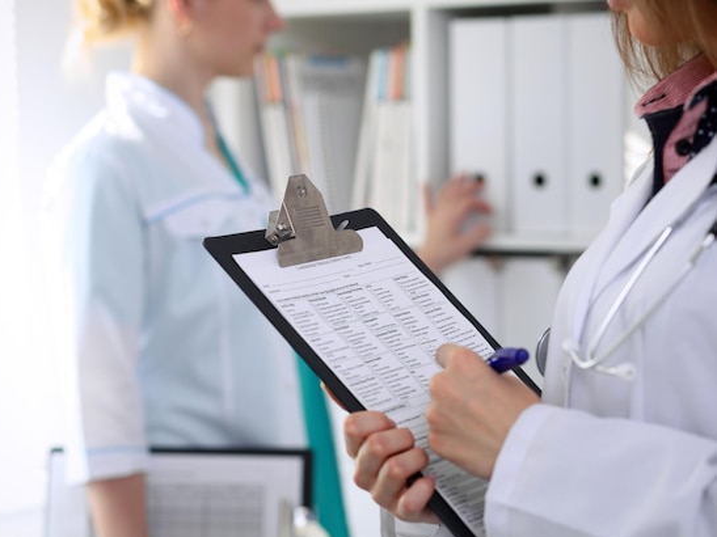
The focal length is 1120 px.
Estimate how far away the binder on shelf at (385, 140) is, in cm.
230.3
